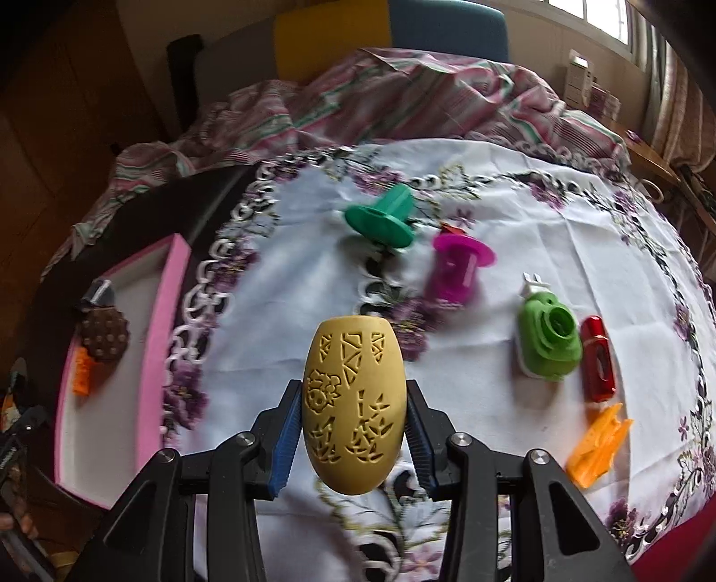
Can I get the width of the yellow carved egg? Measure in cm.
4.1 centimeters.

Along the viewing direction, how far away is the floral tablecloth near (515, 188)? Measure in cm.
28.1 centimeters.

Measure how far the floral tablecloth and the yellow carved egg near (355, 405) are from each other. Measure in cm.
33.9 centimeters.

